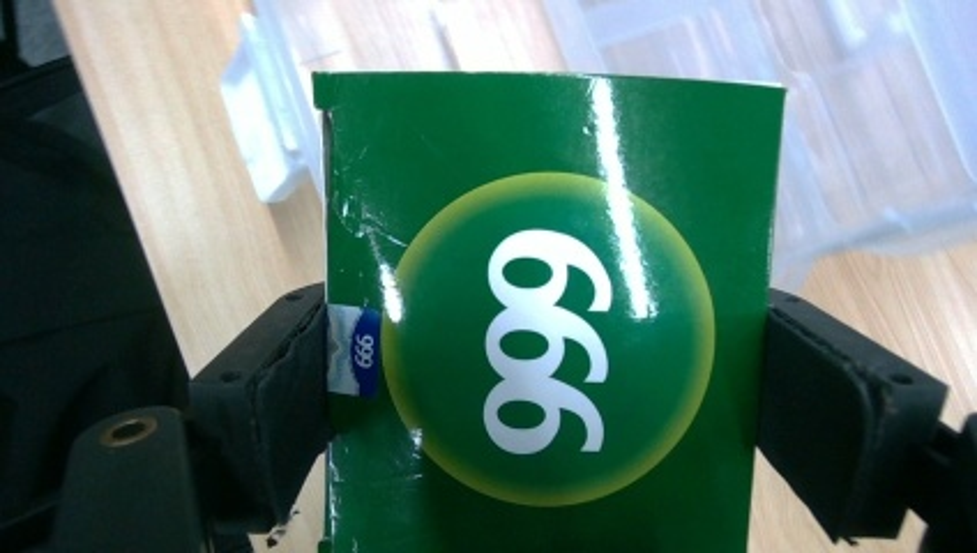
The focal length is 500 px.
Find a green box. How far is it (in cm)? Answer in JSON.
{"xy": [551, 201], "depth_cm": 7.9}
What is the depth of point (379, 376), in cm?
8.4
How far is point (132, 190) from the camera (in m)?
0.296
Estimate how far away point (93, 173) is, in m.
0.339
